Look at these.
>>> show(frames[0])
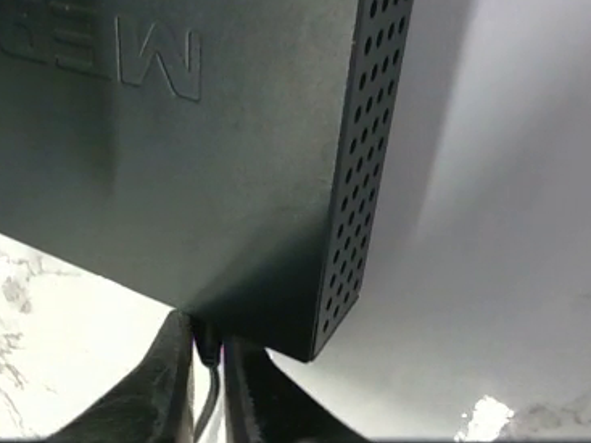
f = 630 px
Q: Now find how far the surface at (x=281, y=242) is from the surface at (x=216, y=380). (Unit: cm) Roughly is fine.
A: 7
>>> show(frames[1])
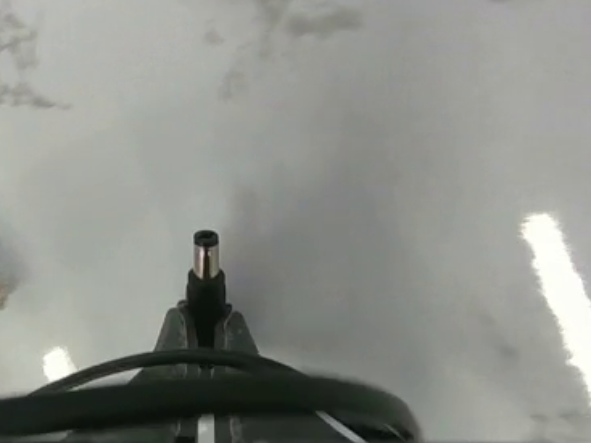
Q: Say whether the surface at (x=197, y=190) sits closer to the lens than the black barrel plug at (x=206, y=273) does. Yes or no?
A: No.
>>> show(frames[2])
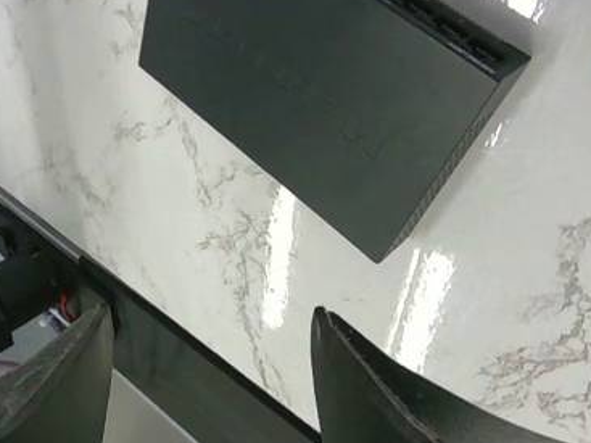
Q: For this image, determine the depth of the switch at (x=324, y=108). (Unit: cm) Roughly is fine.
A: 26
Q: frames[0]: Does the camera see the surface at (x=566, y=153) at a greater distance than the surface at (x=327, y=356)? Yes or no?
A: No.
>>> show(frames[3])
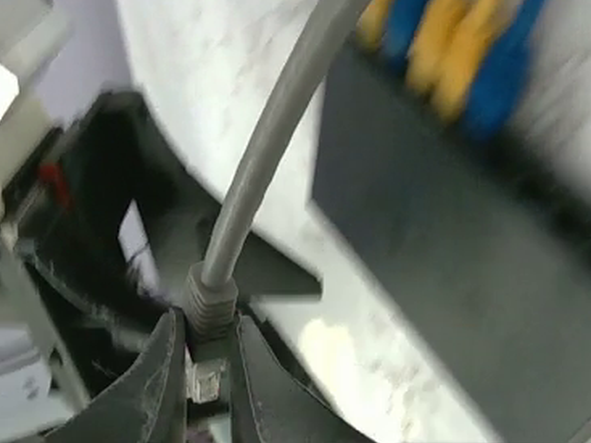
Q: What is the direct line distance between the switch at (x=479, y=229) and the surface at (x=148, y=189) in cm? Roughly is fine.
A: 13
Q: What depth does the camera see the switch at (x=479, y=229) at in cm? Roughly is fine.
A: 21
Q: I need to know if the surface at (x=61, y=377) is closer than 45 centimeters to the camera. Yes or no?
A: Yes.
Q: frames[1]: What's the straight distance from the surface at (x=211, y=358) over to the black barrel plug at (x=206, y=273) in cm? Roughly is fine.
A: 2
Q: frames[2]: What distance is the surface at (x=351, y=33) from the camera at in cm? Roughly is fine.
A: 23
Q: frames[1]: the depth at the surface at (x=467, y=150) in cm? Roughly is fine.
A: 13
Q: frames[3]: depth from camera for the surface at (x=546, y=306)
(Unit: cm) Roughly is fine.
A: 20
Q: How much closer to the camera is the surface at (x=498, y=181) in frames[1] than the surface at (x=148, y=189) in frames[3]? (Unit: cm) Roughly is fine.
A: 13
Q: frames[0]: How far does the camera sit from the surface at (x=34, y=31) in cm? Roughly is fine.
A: 11
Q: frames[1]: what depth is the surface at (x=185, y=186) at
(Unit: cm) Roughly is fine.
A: 15
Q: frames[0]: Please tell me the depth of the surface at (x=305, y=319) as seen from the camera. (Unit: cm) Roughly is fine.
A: 11
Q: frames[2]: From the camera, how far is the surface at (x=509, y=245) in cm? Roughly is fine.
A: 26
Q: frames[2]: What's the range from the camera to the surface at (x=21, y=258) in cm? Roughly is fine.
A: 55
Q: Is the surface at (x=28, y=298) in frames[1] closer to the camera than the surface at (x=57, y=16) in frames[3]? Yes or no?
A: Yes.
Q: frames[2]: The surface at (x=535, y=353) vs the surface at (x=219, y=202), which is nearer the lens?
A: surface at (x=535, y=353)
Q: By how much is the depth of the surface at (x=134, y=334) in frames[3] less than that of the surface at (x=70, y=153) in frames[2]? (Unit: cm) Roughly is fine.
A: 26
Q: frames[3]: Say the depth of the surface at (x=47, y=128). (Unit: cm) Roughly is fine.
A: 23
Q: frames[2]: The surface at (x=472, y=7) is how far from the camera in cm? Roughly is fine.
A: 23
